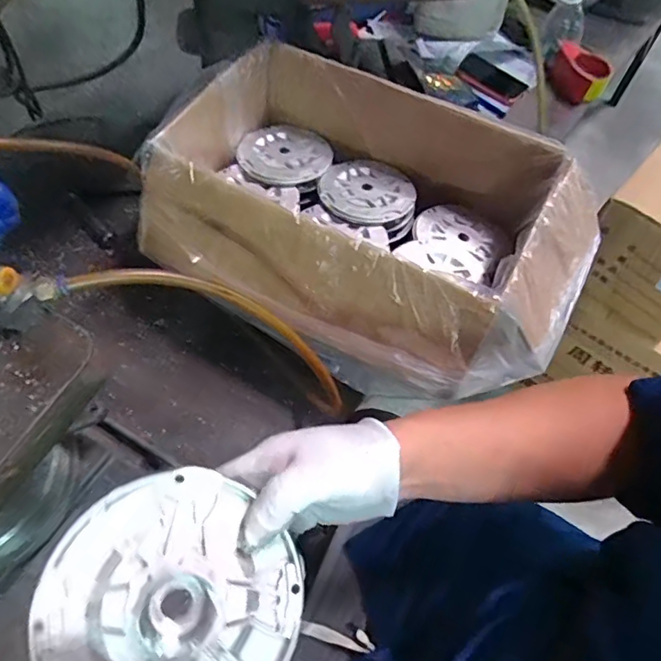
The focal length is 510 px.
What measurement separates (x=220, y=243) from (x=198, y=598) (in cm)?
40.1

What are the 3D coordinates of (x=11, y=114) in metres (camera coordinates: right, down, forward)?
(-0.650, -0.440, 1.049)

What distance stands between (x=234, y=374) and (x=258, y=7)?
21.29 inches

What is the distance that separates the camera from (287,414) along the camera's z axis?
66.3 cm

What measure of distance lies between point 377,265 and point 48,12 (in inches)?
38.48

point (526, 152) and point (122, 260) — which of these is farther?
point (122, 260)

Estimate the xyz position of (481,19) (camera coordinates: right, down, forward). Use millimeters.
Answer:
(292, -603, 997)

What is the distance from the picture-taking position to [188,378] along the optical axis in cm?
69.4

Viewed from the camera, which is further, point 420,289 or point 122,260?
point 122,260

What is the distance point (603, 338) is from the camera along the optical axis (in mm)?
1059

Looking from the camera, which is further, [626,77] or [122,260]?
[626,77]

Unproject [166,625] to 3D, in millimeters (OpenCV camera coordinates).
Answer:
(-89, 159, 278)

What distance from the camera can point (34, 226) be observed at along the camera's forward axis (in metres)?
0.807

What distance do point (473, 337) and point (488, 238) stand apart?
0.244 meters

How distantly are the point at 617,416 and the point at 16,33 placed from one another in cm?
124.6

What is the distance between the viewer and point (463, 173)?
70.9 cm

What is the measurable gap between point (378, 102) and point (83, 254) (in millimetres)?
488

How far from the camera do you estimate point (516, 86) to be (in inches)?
42.18

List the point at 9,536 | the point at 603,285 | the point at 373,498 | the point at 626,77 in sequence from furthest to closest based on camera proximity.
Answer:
the point at 626,77 > the point at 603,285 > the point at 9,536 > the point at 373,498

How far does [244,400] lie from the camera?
681mm

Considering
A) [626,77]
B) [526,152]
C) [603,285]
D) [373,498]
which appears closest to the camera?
[373,498]

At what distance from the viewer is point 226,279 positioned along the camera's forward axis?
1.950 feet

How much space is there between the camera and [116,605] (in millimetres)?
270
